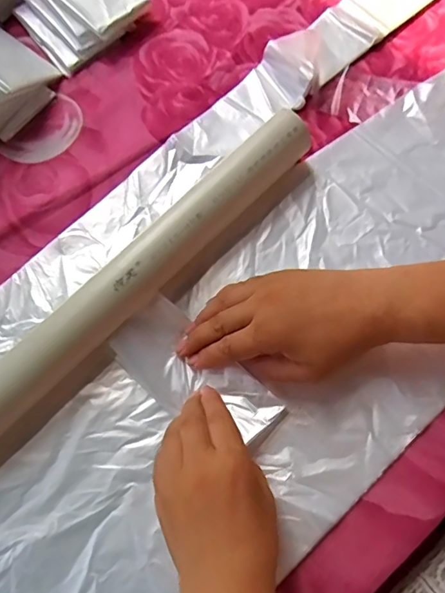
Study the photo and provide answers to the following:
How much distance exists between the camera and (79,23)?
434mm

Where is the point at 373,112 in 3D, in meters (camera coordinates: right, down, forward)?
(0.128, -0.152, 0.415)

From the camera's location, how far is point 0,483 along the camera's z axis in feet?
1.06

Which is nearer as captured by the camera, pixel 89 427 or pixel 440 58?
pixel 89 427

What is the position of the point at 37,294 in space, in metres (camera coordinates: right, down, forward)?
(-0.145, 0.000, 0.372)

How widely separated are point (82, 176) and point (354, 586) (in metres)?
0.38

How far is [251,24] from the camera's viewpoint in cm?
45.3

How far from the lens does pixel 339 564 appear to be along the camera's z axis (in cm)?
30.0

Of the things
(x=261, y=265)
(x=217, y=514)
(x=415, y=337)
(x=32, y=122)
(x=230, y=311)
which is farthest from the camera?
(x=32, y=122)

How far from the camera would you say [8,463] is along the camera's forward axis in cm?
33.2

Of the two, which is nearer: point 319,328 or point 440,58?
point 319,328

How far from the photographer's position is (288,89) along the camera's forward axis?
1.372ft

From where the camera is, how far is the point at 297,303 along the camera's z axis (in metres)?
0.30

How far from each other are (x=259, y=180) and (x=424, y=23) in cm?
23.1

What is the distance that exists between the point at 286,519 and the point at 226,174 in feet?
0.82

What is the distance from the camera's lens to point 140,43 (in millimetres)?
452

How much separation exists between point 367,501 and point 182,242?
228mm

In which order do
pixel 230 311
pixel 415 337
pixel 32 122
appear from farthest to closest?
pixel 32 122 > pixel 230 311 > pixel 415 337

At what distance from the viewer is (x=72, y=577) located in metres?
0.30

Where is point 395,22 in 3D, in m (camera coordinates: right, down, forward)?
(0.152, -0.237, 0.442)

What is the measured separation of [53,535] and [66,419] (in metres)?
0.08

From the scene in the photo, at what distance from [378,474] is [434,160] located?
0.26m

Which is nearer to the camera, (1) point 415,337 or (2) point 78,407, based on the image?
(1) point 415,337
